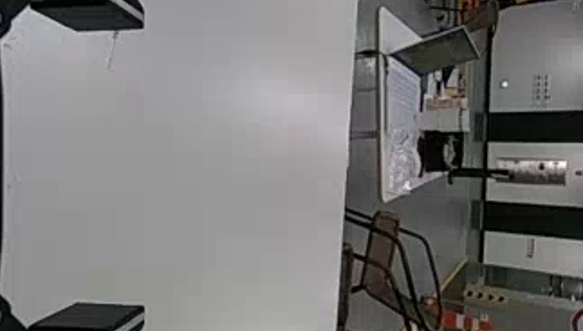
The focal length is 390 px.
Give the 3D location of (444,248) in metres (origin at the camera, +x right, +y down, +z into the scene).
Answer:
(2.445, 1.324, 6.027)

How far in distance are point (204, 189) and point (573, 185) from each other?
10353 mm

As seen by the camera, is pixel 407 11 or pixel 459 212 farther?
pixel 459 212

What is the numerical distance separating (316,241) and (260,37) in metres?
0.322

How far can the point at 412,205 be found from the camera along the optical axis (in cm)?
444.3

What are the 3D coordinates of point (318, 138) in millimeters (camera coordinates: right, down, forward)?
(45, -44, 627)

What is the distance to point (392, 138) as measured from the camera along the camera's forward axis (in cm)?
122.8

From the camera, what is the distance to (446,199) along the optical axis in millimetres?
6090

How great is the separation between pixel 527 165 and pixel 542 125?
3.288 feet

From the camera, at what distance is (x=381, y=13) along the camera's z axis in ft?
3.781

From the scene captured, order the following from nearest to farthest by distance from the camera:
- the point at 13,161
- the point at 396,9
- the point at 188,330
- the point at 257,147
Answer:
the point at 13,161
the point at 188,330
the point at 257,147
the point at 396,9

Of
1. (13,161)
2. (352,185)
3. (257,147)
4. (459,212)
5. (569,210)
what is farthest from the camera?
(569,210)

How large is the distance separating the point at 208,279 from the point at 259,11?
32.7 cm

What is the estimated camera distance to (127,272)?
14.12 inches

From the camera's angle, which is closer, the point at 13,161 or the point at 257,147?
the point at 13,161

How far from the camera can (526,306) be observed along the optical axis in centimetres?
663.8

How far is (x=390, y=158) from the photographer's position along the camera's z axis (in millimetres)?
1218

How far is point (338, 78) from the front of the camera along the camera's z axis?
676 mm

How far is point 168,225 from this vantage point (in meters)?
0.394

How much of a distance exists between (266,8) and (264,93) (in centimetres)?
10.9

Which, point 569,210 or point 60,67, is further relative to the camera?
point 569,210

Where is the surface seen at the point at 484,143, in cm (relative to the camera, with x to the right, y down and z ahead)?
(490.3, -55.4, 949.5)

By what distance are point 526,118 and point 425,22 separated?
250.82 inches
